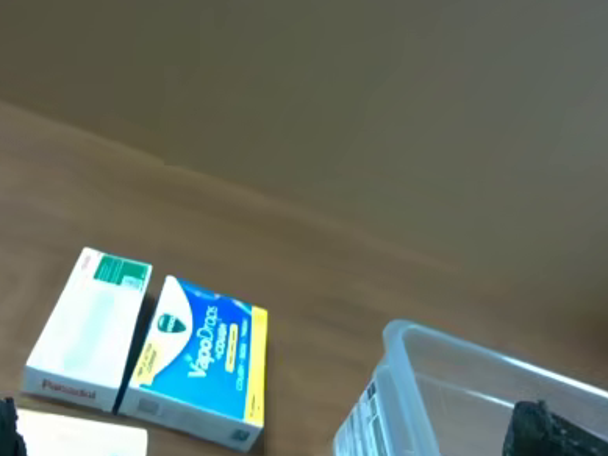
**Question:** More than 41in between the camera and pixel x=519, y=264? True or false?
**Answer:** False

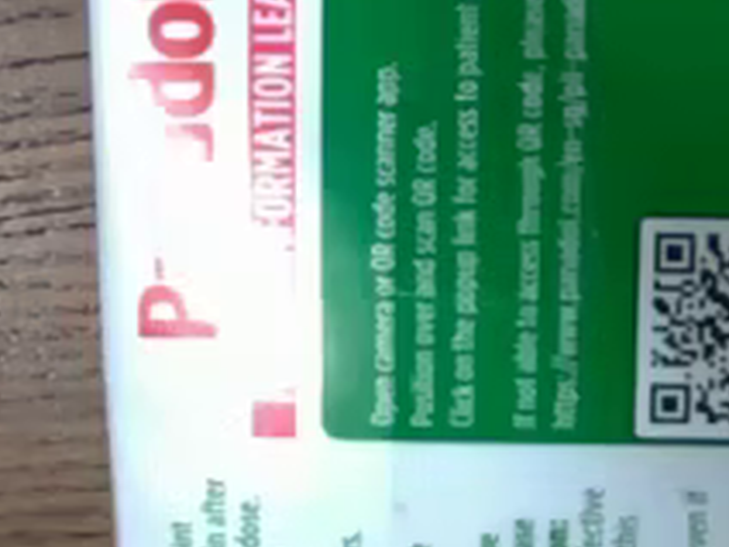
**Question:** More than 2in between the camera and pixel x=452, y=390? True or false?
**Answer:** True

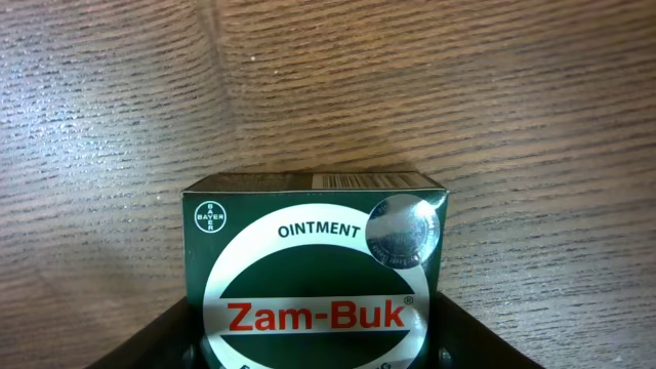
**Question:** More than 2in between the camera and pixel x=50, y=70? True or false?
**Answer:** True

